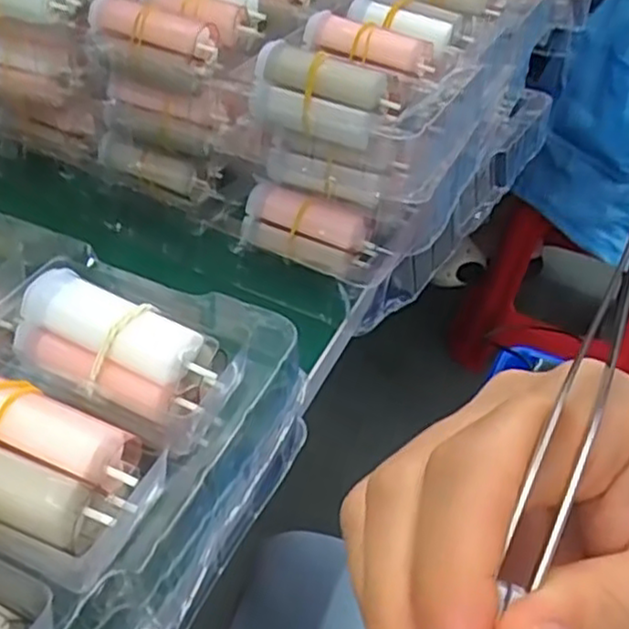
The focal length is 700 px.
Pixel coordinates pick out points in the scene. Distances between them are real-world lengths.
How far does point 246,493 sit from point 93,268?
0.10 m

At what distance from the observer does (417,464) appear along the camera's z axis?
14.5 cm

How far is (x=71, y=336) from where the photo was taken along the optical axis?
0.765 ft

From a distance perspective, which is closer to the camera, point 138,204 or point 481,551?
point 481,551

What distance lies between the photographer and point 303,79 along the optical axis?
32.3cm

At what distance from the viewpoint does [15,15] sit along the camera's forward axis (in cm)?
37.8

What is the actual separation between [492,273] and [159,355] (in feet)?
4.12

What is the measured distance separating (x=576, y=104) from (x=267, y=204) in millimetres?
882

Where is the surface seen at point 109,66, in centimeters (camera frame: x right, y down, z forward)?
(-10.7, -12.9, 36.5)

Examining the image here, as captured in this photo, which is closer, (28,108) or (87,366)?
(87,366)

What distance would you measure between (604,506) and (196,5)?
338 mm

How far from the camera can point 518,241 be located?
4.560 ft

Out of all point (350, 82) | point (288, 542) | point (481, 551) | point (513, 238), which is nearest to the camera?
point (481, 551)

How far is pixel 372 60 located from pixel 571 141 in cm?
84.9

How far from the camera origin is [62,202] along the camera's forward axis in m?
0.40

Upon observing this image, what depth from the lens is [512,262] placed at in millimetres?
1413

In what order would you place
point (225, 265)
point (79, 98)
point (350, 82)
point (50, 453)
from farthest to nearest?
point (79, 98), point (225, 265), point (350, 82), point (50, 453)

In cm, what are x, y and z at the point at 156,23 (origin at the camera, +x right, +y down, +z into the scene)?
(-8.0, -14.7, 35.3)

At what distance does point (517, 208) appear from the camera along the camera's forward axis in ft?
4.35

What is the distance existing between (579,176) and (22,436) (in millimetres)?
1094

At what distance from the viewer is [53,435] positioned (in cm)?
19.3

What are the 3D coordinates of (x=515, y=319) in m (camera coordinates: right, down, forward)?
(0.353, 0.008, 1.227)

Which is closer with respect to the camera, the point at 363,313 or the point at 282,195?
the point at 363,313
